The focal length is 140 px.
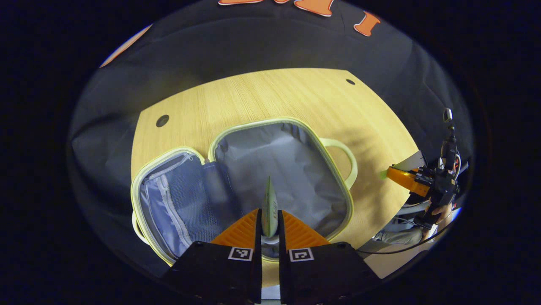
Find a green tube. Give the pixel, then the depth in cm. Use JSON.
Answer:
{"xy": [269, 207], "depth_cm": 12.8}

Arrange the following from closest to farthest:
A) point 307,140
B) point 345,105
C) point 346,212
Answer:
point 346,212, point 307,140, point 345,105

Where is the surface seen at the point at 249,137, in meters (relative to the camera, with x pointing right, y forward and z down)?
(-0.048, 0.306, -0.046)

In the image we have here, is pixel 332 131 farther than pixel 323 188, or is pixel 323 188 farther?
pixel 332 131

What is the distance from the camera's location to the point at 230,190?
10.06 inches

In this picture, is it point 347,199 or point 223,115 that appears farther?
point 223,115

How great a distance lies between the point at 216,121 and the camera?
36.5 centimetres

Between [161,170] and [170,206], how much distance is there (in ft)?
0.326

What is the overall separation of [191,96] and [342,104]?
22.83 inches

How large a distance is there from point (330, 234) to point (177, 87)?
695 millimetres

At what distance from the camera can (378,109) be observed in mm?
474

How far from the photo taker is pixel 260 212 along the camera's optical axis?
133mm

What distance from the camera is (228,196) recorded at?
230mm

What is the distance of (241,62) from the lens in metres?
0.389

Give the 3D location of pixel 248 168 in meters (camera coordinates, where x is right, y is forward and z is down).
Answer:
(-0.048, 0.304, 0.036)

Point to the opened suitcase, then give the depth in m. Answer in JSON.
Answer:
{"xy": [296, 169], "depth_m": 0.314}

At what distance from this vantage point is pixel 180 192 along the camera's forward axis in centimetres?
24.5

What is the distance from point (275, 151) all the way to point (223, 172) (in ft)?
0.453

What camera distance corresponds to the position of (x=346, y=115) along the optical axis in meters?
0.417
